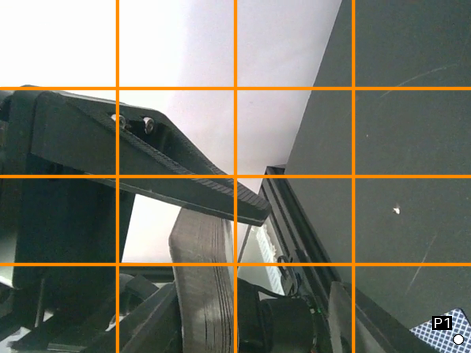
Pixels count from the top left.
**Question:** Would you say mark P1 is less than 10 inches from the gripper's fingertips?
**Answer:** yes

